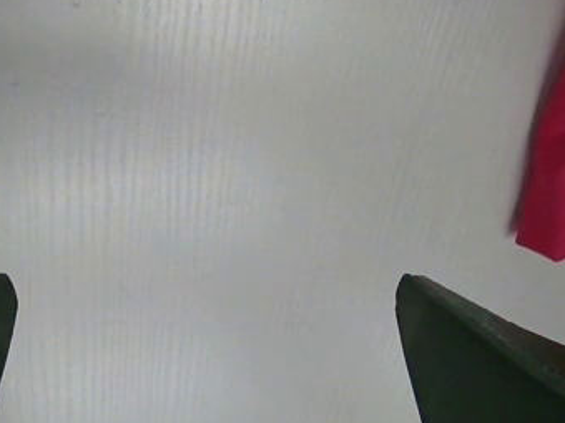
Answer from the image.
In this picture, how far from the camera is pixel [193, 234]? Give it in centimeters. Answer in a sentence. The camera is 29.4 centimetres from pixel [193, 234].
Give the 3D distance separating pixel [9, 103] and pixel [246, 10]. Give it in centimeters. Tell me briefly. Somewhere around 10.0 centimetres.
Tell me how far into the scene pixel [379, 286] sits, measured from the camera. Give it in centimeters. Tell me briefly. Roughly 35.4 centimetres from the viewpoint.
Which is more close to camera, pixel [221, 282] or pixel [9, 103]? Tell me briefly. Going with pixel [9, 103].
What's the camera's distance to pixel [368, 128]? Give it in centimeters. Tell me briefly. Looks like 30.8 centimetres.
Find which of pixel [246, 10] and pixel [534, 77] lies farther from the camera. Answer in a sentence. Pixel [534, 77] sits farther back.
